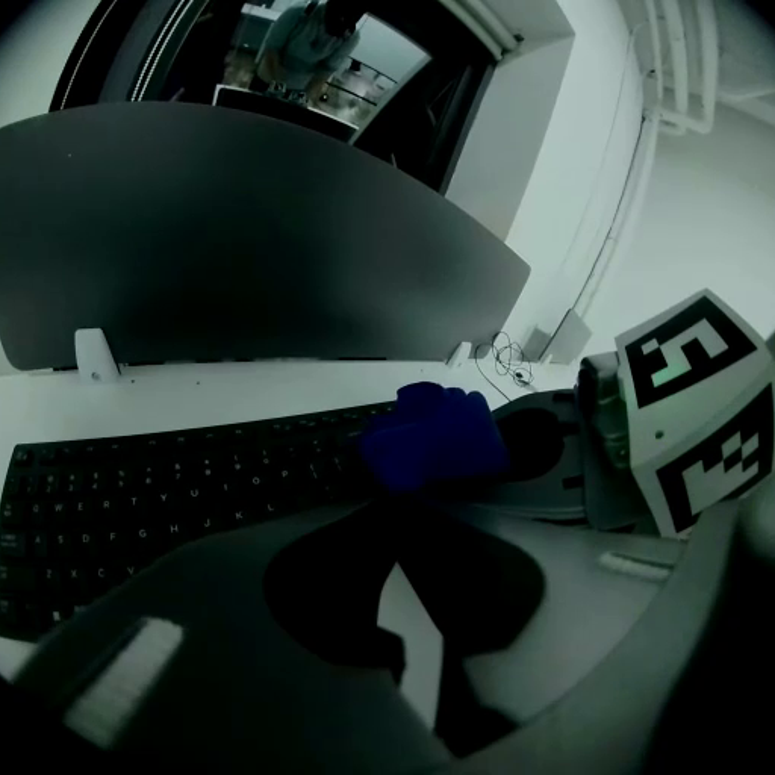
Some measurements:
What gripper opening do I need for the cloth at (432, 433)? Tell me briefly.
Best guess: 3.1 in.
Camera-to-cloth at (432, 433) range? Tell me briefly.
The camera is 4.8 in from the cloth at (432, 433).
